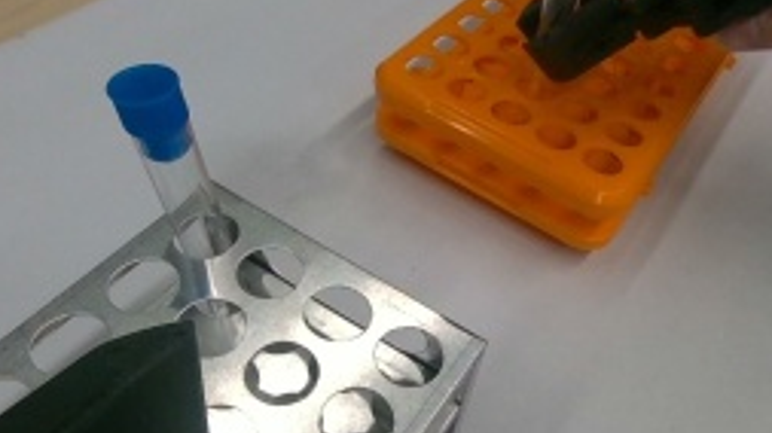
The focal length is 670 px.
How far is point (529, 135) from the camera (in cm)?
27.6
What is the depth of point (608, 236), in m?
0.29
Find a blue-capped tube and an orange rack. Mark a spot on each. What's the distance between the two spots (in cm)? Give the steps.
Blue-capped tube: pixel (144, 93), depth ≈ 15.2 cm
Orange rack: pixel (553, 147), depth ≈ 28.9 cm
Gap in the image plane ≈ 11.4 cm
Depth gap = 28.9 - 15.2 = 13.7 cm
Total distance = √(gap in the image plane² + depth gap²) = √(11.4² + 13.7²) = 17.8 cm
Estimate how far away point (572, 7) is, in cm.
26.2
